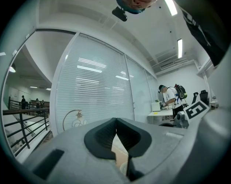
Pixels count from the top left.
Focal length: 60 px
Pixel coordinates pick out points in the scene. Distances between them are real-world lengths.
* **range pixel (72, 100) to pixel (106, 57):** 821 mm.
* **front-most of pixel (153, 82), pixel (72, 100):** Pixel (72, 100).
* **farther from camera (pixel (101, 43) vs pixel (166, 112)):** Pixel (166, 112).
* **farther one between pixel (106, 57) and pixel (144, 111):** Pixel (144, 111).
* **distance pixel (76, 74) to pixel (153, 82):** 2662 mm.
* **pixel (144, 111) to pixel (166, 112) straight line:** 616 mm.
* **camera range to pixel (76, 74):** 528 mm.
